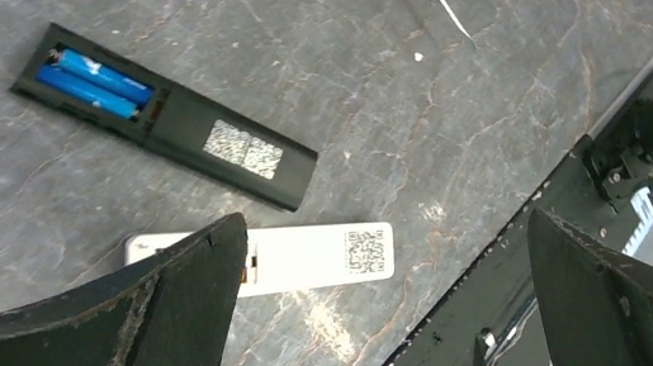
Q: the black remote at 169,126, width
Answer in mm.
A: about 38 mm
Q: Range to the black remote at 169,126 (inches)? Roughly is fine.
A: about 10 in
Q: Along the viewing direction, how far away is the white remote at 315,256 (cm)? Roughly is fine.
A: about 28 cm
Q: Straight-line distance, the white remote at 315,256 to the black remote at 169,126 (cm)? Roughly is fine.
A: about 11 cm
